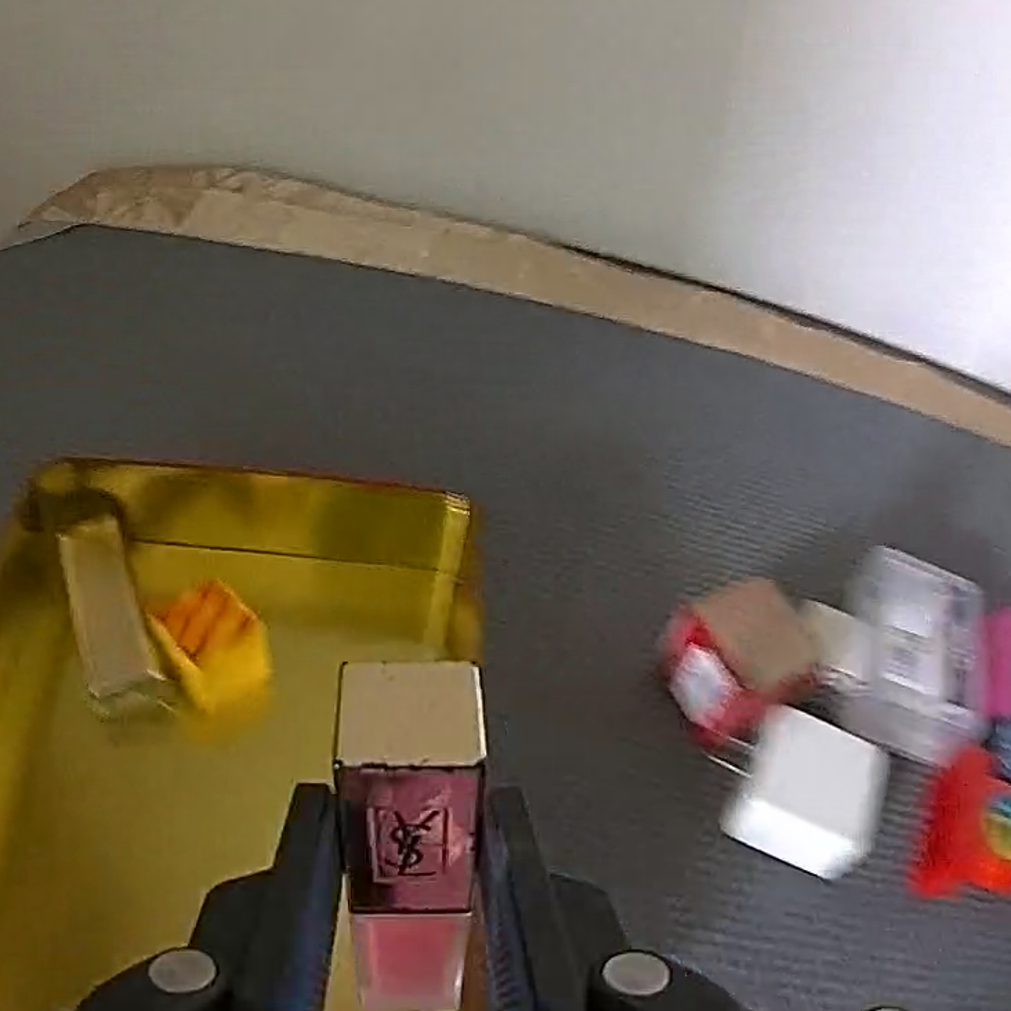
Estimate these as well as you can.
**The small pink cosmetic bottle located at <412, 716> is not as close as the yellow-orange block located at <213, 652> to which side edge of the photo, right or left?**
left

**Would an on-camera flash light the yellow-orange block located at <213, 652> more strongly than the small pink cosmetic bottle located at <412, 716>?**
no

